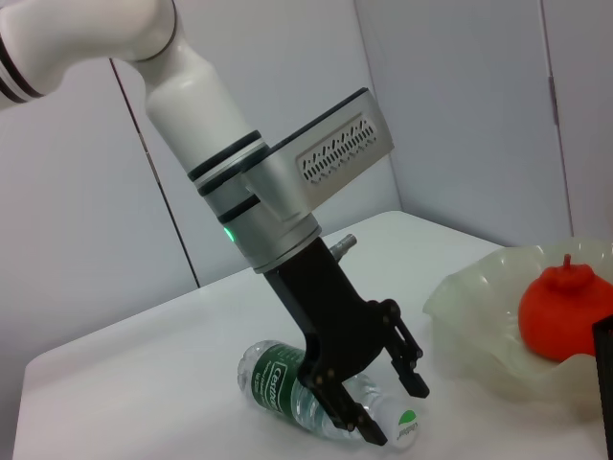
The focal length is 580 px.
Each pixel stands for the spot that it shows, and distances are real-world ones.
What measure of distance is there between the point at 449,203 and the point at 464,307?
0.308 metres

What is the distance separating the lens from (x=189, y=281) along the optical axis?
88.9cm

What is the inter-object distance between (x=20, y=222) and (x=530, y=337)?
654 millimetres

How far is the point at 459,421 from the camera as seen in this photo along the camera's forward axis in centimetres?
45.8

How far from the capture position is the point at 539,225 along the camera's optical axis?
0.654m

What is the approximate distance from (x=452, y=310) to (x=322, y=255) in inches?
8.12

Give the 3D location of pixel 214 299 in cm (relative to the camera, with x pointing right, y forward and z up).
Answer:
(-13.9, 81.7, -9.6)

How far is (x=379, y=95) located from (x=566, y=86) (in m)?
0.393

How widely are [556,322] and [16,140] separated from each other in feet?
2.222

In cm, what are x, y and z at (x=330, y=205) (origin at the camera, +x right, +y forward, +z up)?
(2.9, 94.3, 4.2)

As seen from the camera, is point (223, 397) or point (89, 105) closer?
point (223, 397)

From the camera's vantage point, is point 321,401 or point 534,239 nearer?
point 321,401

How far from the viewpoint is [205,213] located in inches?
34.38

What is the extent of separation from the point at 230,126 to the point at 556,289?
1.004ft

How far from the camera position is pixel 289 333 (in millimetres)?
669

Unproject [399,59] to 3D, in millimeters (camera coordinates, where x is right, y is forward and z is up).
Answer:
(120, 806, 238)

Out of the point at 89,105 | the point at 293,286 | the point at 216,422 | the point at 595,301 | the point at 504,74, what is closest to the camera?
the point at 293,286

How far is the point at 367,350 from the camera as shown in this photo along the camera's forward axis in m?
0.384

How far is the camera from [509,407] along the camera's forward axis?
0.457 metres

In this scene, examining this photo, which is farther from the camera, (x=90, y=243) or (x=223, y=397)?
(x=90, y=243)

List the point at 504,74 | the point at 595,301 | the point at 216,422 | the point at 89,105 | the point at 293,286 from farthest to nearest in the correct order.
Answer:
the point at 89,105 > the point at 504,74 > the point at 216,422 > the point at 595,301 > the point at 293,286

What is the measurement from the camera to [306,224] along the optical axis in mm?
370

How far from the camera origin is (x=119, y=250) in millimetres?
841
